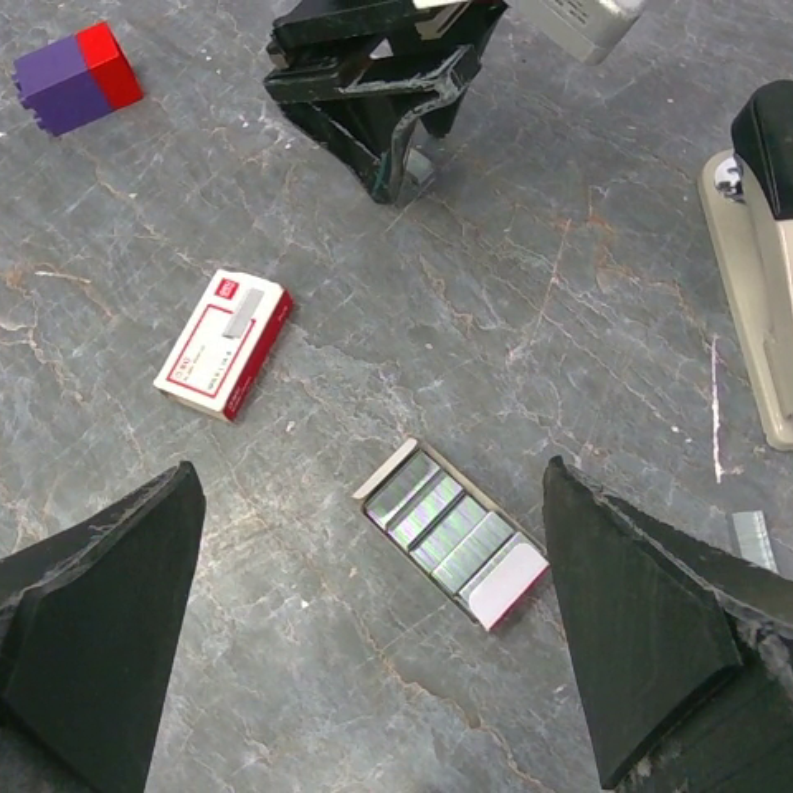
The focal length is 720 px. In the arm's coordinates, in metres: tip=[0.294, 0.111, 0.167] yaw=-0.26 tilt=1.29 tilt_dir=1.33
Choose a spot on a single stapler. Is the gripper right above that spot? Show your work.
Single stapler: pixel (787, 273)
Where the gripper would land: (409, 590)
Offset right in the image ≈ 0.155 m
Offset up in the image ≈ 0.113 m
Image right, in the arm's axes = (cos(yaw), sin(yaw)) = (cos(-0.26), sin(-0.26)) = (0.966, -0.257)
Image up, in the arm's axes = (-sin(yaw), cos(yaw)) = (0.257, 0.966)
Move = offset right × image right + offset up × image up = 0.155 × (0.966, -0.257) + 0.113 × (0.257, 0.966) = (0.179, 0.069) m
Goal = tip + move = (0.294, 0.111) + (0.179, 0.069) = (0.473, 0.180) m
Length of the move = √(0.179² + 0.069²) = 0.192 m
Lined up (within 0.02 m)? 0.192 ≥ 0.02, so no
